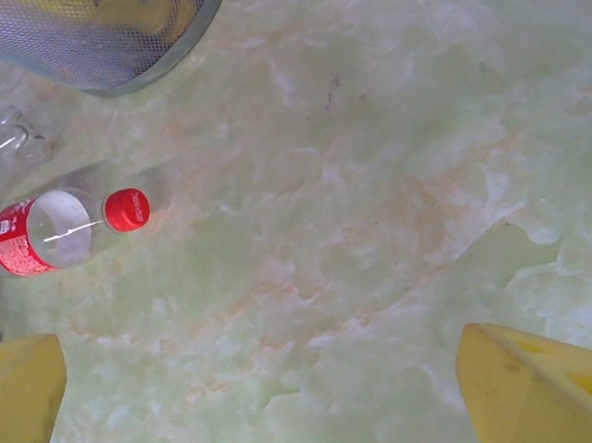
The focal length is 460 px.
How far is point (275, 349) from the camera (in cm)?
28.4
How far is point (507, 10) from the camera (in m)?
0.264
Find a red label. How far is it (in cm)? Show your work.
Position in the image: (15, 253)
Endpoints: (7, 208), (29, 276)
Apparent span = √((29 − 7)² + (276 − 208)²) = 71 px
True span ≈ 5.6 cm
Distance from the camera = focal length × true span / apparent span = 460 × 5.6 / 71 = 36.3 cm
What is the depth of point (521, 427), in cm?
7.2
